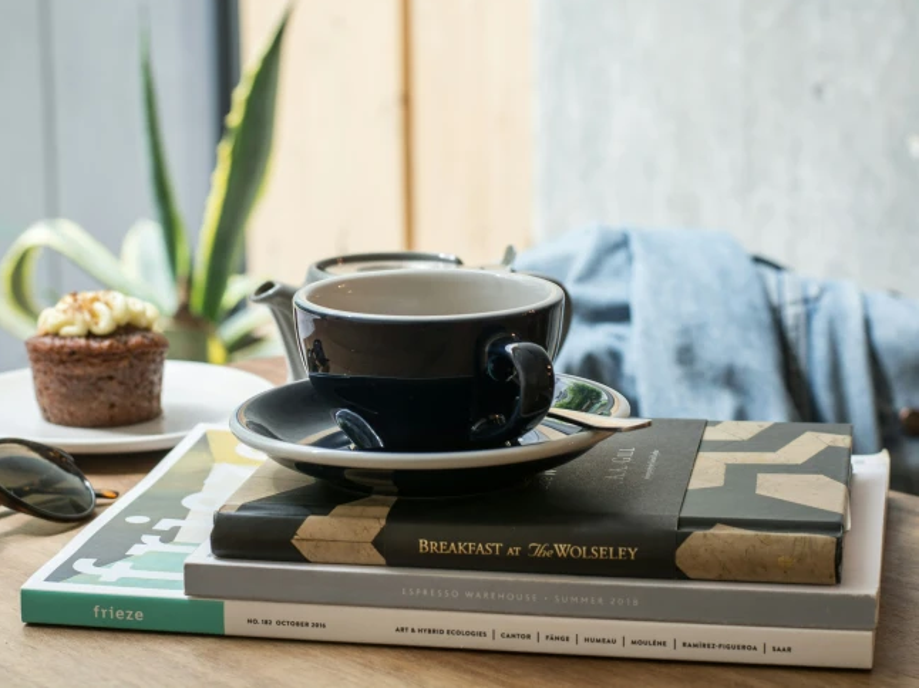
the book with geometric gold pattern end-to-end length	22.3 centimeters
farther one between the white plate and the navy blue coffee cup	The white plate
the navy blue coffee cup at x=433, y=354 to the book with geometric gold pattern at x=586, y=511 dist	7.6 centimeters
